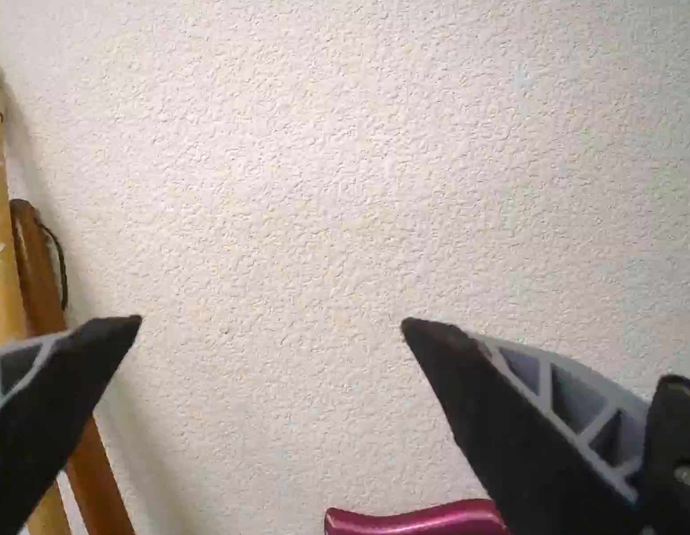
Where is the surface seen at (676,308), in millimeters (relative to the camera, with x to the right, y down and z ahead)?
(194, 27, 250)

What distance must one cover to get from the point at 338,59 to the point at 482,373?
0.760 feet

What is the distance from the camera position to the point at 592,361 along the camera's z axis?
0.260m

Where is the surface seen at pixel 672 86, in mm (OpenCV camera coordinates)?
(195, -100, 236)

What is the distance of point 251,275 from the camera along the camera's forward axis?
0.285 meters

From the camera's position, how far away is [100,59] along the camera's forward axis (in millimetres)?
285

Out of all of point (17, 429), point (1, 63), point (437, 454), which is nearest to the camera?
point (17, 429)

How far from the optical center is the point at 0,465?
63 millimetres

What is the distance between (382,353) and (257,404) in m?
0.092

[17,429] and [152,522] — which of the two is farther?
[152,522]

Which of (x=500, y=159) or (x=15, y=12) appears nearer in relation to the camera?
(x=500, y=159)

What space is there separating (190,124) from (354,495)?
0.273 m

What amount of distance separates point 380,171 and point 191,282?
5.84 inches

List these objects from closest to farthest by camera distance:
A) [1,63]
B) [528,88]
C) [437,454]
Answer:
[528,88] < [437,454] < [1,63]

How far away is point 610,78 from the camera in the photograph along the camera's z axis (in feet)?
0.790

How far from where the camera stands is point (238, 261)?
0.285 meters

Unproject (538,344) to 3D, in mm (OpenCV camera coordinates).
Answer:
(113, 45, 264)

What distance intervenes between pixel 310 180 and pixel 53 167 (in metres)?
0.213

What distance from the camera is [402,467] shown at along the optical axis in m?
0.284

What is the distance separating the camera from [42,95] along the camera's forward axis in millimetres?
297

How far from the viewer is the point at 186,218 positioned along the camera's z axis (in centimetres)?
28.8

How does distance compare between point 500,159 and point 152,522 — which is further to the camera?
point 152,522

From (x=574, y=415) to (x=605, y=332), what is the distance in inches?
8.33
